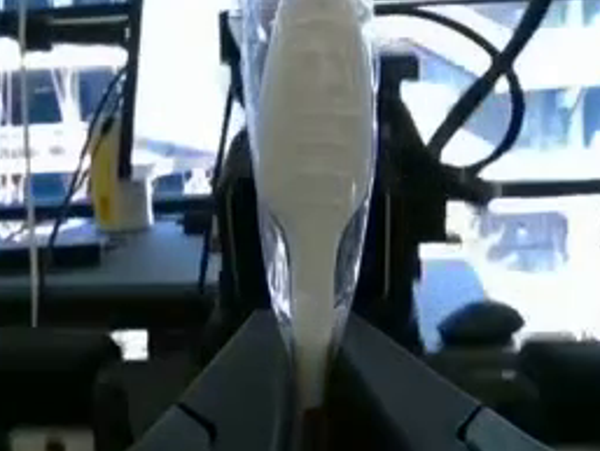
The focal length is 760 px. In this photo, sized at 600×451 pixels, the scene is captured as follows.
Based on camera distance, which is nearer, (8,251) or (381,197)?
(381,197)

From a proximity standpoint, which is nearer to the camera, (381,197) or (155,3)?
(381,197)

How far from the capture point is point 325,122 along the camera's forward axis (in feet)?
0.32

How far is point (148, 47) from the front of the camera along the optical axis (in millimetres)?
888

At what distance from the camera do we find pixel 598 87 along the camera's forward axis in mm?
3142

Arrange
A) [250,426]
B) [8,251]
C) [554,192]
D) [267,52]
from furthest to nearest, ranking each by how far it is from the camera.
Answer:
1. [554,192]
2. [8,251]
3. [267,52]
4. [250,426]

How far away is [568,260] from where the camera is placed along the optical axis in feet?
10.69

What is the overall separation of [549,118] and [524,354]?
10.316 ft

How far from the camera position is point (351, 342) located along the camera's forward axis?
0.309 ft

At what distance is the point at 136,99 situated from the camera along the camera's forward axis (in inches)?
34.43

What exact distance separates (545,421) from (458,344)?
0.73 m

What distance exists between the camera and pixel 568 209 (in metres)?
3.23

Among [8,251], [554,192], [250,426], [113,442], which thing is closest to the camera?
[250,426]

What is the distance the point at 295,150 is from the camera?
9.8 centimetres

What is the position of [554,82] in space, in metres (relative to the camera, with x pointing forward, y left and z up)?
(3.139, -1.014, 0.574)

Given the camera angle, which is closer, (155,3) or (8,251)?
(155,3)

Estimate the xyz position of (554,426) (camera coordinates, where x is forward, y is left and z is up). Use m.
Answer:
(0.187, -0.060, -0.048)

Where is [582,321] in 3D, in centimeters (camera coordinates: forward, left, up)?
(329.3, -117.2, -40.1)

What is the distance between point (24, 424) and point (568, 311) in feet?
10.92

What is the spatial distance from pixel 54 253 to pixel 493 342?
1.881 feet

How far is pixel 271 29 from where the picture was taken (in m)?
0.10

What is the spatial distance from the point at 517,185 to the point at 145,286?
2.54 metres

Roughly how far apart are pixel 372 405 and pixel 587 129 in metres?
3.32
